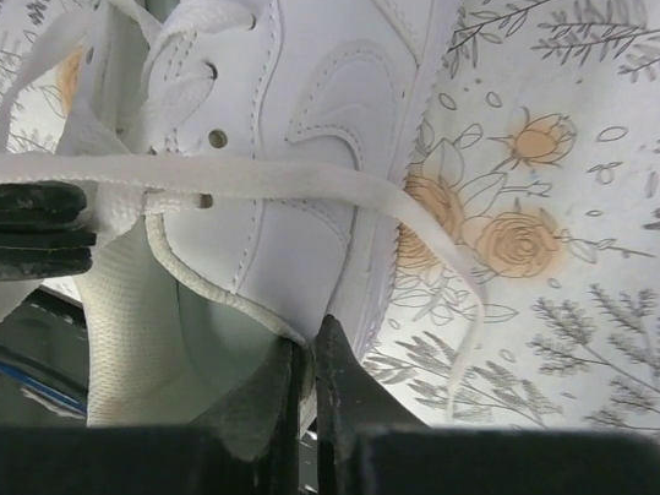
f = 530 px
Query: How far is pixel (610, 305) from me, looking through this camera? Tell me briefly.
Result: Close to 19.9cm.
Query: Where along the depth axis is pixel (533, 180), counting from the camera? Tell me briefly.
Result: 19.1cm or so.
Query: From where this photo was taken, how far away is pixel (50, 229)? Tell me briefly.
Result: 8.9cm or so.
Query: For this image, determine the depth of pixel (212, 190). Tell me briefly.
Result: About 11.1cm from the camera.
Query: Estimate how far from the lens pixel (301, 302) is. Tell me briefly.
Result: Close to 12.8cm.
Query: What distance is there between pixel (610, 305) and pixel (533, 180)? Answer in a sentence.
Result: It comes to 5.6cm.
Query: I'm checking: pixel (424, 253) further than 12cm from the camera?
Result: yes
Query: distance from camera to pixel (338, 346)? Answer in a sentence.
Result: I'd estimate 11.8cm.
